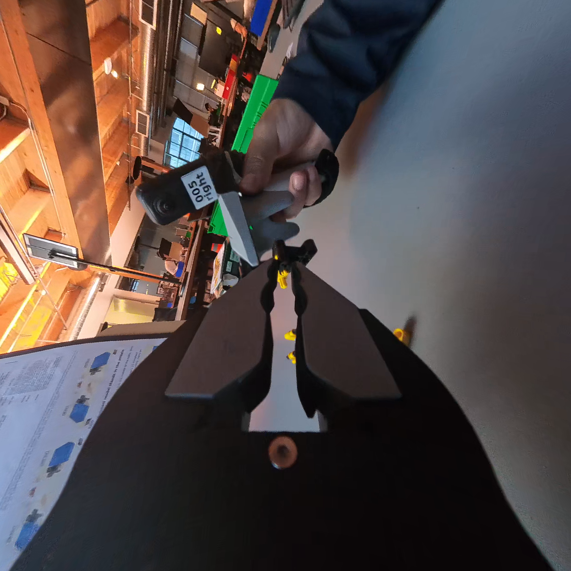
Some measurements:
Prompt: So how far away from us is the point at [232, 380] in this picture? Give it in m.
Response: 0.068 m

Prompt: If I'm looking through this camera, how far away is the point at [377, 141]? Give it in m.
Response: 0.244 m

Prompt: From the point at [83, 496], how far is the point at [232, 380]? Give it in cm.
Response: 3.5 cm

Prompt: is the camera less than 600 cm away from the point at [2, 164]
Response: Yes

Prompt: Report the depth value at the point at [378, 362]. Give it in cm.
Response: 7.4 cm

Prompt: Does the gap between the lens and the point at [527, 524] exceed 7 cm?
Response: Yes

